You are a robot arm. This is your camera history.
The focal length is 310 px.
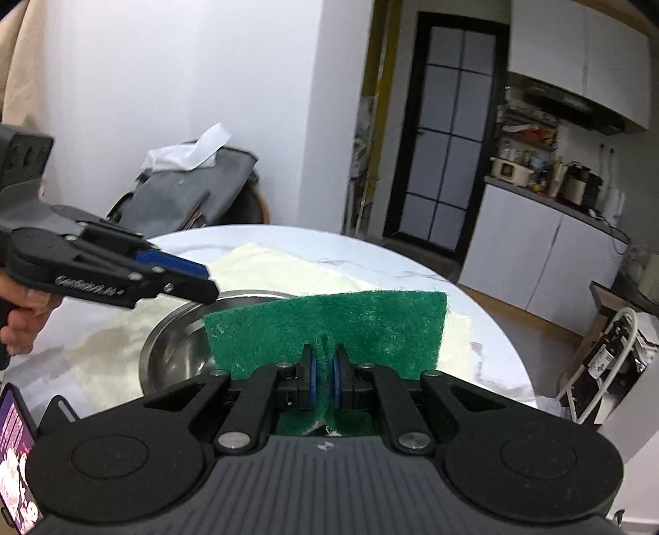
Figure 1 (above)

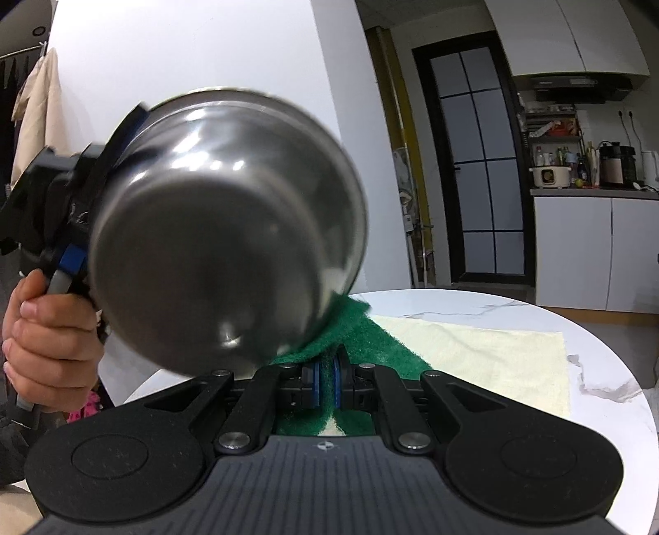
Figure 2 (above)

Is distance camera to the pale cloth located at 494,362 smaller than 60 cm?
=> yes
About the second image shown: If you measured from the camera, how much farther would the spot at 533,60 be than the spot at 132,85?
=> 43.4 cm behind.
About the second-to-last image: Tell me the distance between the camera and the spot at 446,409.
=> 6.6 cm from the camera.
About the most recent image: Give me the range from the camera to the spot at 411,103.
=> The camera is 196.7 cm from the spot at 411,103.
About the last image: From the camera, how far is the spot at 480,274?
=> Roughly 213.0 cm.
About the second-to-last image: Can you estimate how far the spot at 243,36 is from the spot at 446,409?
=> Roughly 88.6 cm.
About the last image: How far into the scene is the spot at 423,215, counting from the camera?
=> It's 217.9 cm away.
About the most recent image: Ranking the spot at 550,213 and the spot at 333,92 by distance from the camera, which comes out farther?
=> Probably the spot at 550,213.
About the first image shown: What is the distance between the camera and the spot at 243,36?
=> It's about 59.5 cm away.
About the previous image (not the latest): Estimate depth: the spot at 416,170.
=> Estimated at 211.8 cm.
